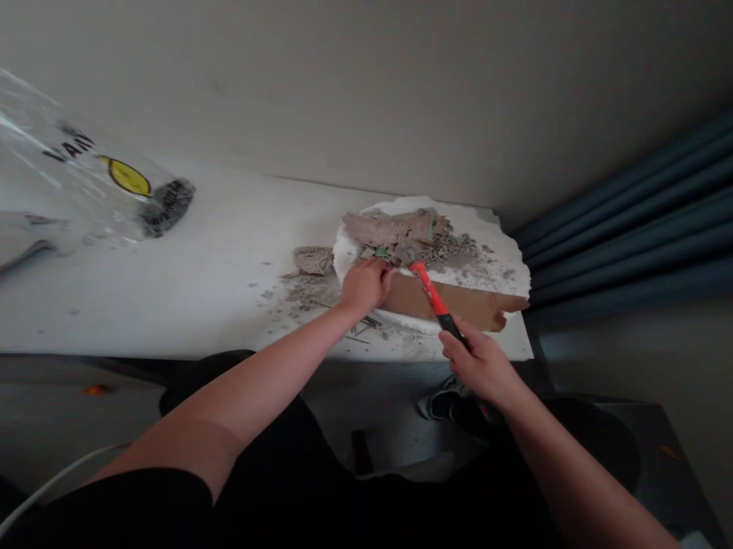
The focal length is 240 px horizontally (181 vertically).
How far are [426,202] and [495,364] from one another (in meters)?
0.49

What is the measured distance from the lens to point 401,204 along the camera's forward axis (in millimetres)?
571

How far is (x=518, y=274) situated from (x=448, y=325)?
0.32m

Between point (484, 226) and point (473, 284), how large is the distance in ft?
0.71

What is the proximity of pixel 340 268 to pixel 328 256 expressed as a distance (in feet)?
0.36

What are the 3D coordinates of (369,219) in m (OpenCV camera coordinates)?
(0.009, -0.154, 0.518)

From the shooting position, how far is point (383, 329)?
507 millimetres

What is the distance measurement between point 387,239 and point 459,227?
203 millimetres

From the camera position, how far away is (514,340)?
1.728 feet

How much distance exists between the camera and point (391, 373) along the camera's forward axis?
81.0 cm

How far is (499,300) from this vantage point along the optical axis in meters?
0.41

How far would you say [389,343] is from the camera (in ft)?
1.61

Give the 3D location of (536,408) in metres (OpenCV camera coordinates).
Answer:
(0.174, 0.182, 0.223)

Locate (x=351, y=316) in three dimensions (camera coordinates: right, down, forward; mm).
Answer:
(-21, 83, 355)

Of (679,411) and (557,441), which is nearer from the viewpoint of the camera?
(557,441)

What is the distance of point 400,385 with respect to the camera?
31.47 inches

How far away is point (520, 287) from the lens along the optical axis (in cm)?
48.1

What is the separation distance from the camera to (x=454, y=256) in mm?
503

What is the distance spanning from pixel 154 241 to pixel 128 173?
171mm

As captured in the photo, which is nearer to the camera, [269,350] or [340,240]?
[269,350]

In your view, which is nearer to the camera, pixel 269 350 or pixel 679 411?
pixel 269 350
